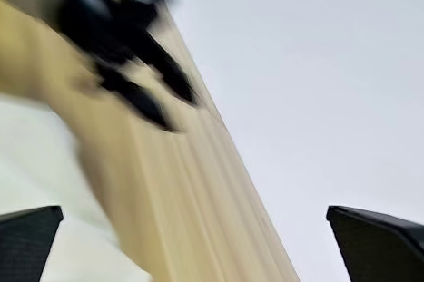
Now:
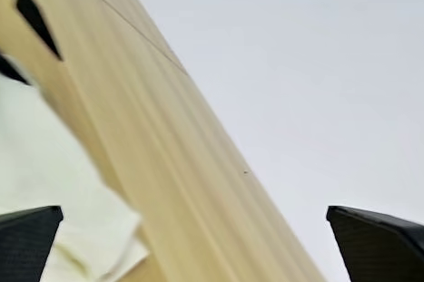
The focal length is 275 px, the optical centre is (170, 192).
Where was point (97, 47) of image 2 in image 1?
hidden
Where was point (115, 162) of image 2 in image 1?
[160, 221]
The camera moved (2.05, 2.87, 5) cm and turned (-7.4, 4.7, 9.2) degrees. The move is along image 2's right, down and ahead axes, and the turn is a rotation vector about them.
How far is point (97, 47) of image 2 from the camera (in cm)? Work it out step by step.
Same point in image 1: hidden, so can't triangulate
Estimated depth ≈ 43.4 cm
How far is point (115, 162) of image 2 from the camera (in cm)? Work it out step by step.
Same point in image 1: (160, 221)
Lens distortion: small
With the camera's turn undone = (160, 221) rotated by (7.4, -4.7, -9.2) degrees = (139, 189)
Disparity in y = 189 − 162 = 27 px
Pixels from centre = 189 − 192 = -3 px
Depth = (focal length × move down − pixels from centre × move ahead) ÷ disparity = (275 × 2.87 − (-3) × 5) ÷ 27 = (789.25 − (-15)) ÷ 27 = 804.25 ÷ 27 = 29.8 cm
